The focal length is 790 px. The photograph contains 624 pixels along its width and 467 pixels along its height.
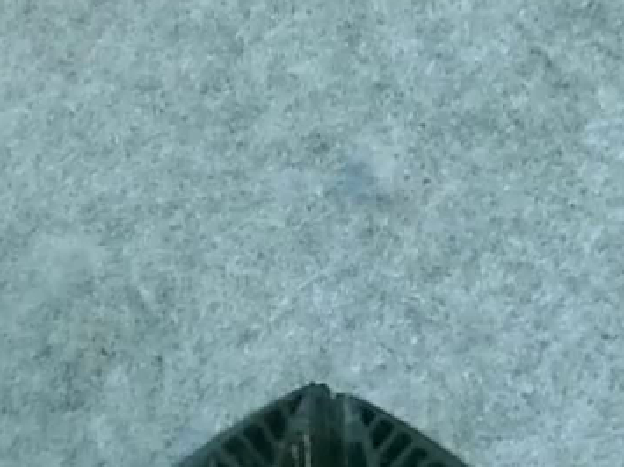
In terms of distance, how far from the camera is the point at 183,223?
7.54 inches

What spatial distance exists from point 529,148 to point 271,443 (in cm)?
9.8

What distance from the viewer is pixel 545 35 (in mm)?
188

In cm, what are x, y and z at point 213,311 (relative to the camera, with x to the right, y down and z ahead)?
(-2.2, 1.8, 18.0)

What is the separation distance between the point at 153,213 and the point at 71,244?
0.071ft

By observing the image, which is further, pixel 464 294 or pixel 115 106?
pixel 115 106

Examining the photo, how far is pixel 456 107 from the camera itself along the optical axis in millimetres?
186

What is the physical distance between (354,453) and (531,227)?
7.9 centimetres

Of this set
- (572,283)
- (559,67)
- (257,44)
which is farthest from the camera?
(257,44)

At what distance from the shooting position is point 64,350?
18.6cm

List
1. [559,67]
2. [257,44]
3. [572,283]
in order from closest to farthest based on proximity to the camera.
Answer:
[572,283] → [559,67] → [257,44]

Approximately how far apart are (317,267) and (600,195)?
64 mm

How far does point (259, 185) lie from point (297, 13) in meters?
0.051

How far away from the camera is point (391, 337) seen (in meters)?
0.167

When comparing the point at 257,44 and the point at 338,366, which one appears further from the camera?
the point at 257,44

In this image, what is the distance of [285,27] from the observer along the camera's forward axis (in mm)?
209

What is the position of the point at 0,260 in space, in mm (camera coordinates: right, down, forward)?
(-75, 7, 201)

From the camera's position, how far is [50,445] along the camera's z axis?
0.582ft

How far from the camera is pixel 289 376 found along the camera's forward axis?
0.554 feet

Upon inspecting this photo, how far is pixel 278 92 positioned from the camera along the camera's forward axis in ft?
0.660

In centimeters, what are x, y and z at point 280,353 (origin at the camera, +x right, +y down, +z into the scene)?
(-0.7, 2.6, 17.2)

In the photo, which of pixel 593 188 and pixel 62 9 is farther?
pixel 62 9

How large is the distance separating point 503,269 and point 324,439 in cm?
6.8
